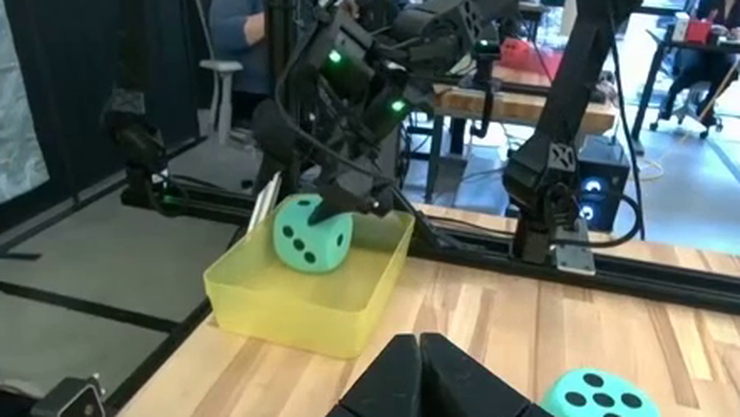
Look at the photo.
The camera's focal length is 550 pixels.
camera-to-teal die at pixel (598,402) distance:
43.6 cm
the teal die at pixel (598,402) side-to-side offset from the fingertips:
right by 16.7 cm
